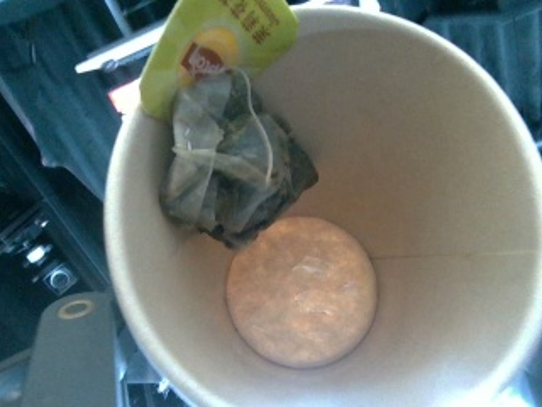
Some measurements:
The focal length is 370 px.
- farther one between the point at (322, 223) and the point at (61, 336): the point at (322, 223)
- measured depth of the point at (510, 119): 7.4 cm
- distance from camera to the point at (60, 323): 6.5 cm
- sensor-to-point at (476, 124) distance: 8.1 cm
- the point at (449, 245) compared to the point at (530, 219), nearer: the point at (530, 219)
